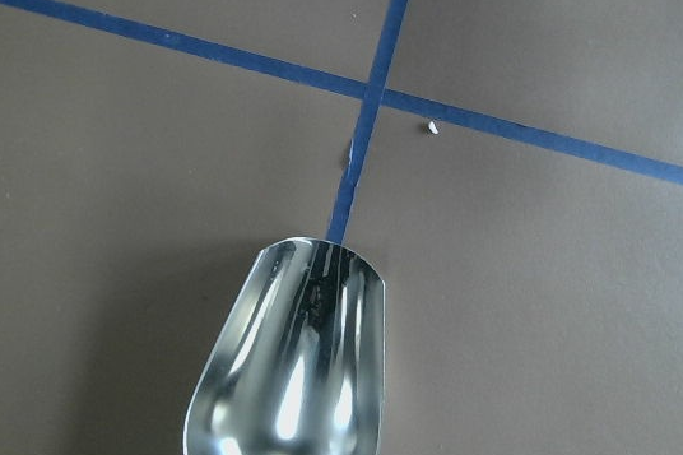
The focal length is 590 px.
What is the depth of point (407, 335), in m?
0.334
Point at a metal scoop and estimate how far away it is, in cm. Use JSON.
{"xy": [282, 422], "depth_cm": 30.6}
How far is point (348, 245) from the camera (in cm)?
33.5
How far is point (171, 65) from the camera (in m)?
0.337
